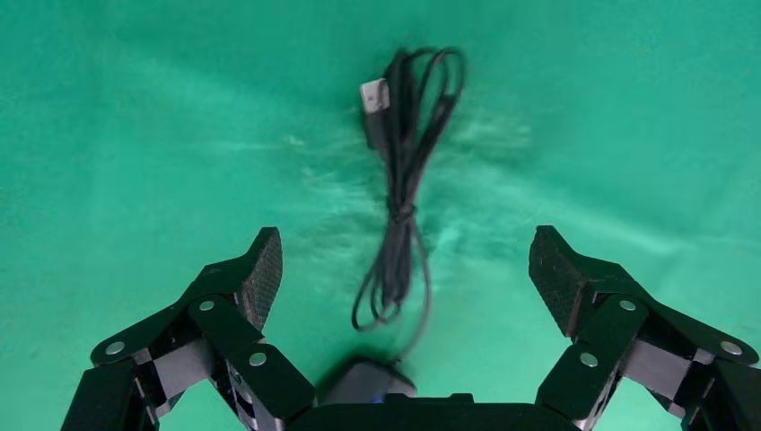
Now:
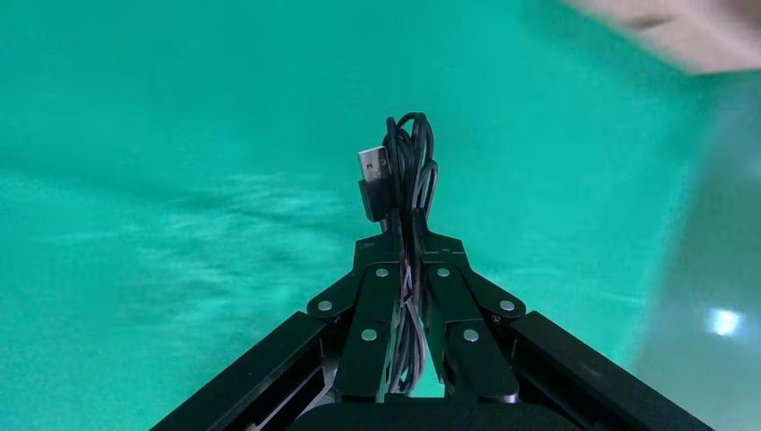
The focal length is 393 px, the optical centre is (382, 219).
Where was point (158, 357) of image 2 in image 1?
[296, 300]
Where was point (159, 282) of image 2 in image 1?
[304, 212]
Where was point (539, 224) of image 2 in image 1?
[736, 168]
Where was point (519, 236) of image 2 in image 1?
[708, 182]
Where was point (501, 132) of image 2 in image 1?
[730, 40]
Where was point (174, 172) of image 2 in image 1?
[334, 67]
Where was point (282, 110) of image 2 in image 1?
out of view
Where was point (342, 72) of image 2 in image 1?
out of view
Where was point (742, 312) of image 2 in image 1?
out of view
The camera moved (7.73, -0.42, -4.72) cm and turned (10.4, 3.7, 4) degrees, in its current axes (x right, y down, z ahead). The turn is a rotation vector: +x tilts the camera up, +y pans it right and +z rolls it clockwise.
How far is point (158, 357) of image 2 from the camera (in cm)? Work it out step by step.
In image 1: (296, 300)
Lens distortion: small
With the camera's turn undone = (296, 300) rotated by (-10.4, -3.7, -4) degrees = (272, 388)
Shift in x = 272 - 158 = 114 px
Pixels from centre = 272 - 382 = -110 px
Depth = (focal length × move right - pixels from centre × move ahead) / shift = (393 × 7.73 - (-110) × (-4.72)) / 114 = (3037.89 - 519.2) / 114 = 2518.69 / 114 = 22.1 cm
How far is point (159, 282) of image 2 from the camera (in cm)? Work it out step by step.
In image 1: (304, 212)
Lens distortion: small
With the camera's turn undone = (304, 212) rotated by (-10.4, -3.7, -4) degrees = (278, 291)
Shift in x = 278 - 159 = 119 px
Pixels from centre = 278 - 382 = -104 px
Depth = (focal length × move right - pixels from centre × move ahead) / shift = (393 × 7.73 - (-104) × (-4.72)) / 119 = (3037.89 - 490.88) / 119 = 2547.01 / 119 = 21.4 cm
